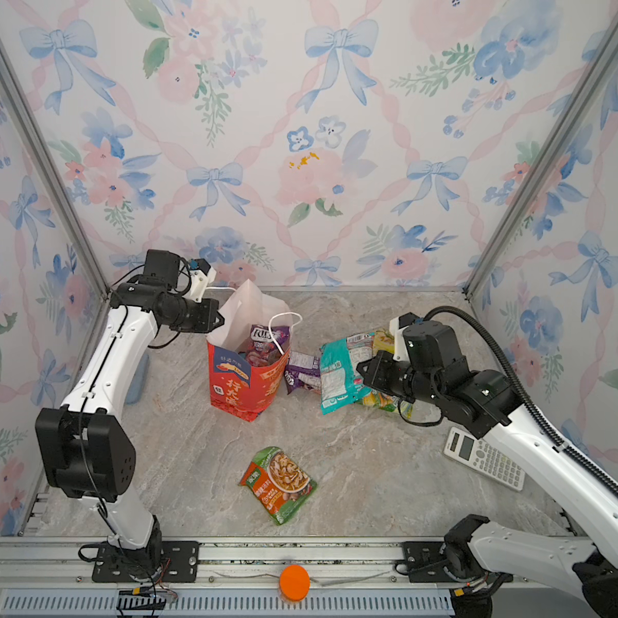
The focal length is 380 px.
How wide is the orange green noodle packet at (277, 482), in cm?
14.6
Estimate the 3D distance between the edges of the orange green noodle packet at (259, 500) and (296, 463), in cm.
11.6
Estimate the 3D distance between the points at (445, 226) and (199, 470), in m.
0.930
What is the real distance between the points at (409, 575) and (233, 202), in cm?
94.3
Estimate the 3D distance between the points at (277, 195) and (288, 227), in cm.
10.5
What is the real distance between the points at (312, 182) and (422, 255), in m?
0.431
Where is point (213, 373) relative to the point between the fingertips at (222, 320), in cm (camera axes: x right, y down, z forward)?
-1.8, 11.4, -0.7
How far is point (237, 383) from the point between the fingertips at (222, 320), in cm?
14.2
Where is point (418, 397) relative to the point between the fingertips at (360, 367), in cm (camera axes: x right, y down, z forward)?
5.3, 3.2, -15.3
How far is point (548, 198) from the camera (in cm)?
94.0
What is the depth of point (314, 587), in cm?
72.9
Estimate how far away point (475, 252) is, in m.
1.158
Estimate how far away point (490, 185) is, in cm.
100.3
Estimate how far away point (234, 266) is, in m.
1.205
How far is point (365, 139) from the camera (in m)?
0.917
